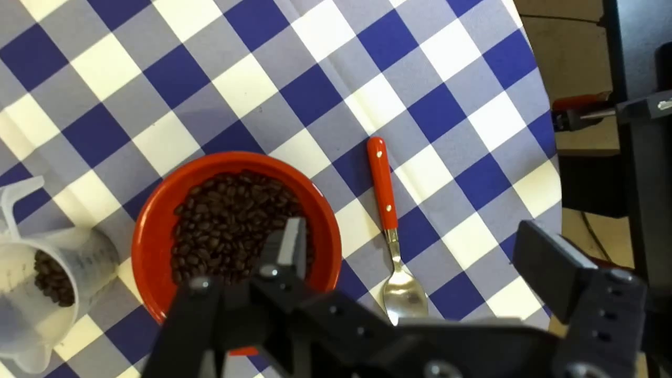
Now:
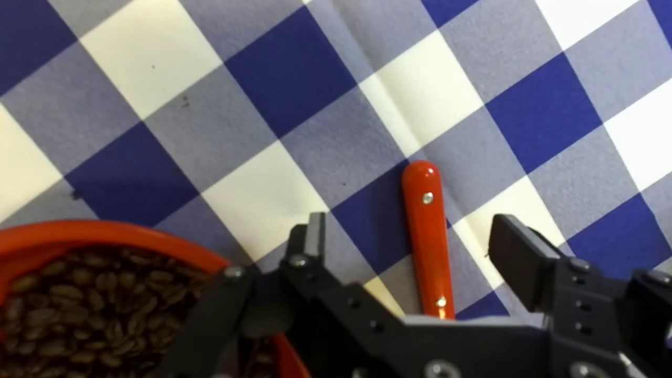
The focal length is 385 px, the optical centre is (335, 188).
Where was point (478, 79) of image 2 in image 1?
[402, 96]
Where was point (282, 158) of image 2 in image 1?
[307, 137]
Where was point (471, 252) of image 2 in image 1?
[405, 185]
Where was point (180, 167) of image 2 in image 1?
[257, 141]
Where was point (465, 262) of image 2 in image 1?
[402, 191]
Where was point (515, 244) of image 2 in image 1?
on the gripper
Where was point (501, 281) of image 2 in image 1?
[421, 200]
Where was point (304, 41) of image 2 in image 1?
[317, 80]
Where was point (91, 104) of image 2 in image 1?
[215, 111]
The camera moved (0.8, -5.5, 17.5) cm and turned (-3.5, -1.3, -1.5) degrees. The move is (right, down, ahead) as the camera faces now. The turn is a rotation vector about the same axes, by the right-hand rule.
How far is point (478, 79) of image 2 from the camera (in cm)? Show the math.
Same point in image 1: (402, 96)
Lens distortion: small
With the camera's turn undone = (402, 96) rotated by (3.5, 1.3, 1.5) degrees = (415, 72)
Shift in x = 415 - 478 = -63 px
Pixels from centre = 415 - 335 = 80 px
Depth = (focal length * move right - pixels from centre * move ahead) / shift = (385 * 0.8 - 80 * 17.5) / (-63) = (308 - 1400) / (-63) = -1092 / (-63) = 17.3 cm
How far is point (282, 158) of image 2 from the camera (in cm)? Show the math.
Same point in image 1: (307, 137)
Lens distortion: small
With the camera's turn undone = (307, 137) rotated by (3.5, 1.3, 1.5) degrees = (317, 112)
Shift in y = 112 - 158 = -46 px
Pixels from centre = 112 - 188 = -76 px
Depth = (focal length * move down - pixels from centre * move ahead) / shift = (385 * (-5.5) - (-76) * 17.5) / (-46) = (-2117.5 - (-1330)) / (-46) = -787.5 / (-46) = 17.1 cm
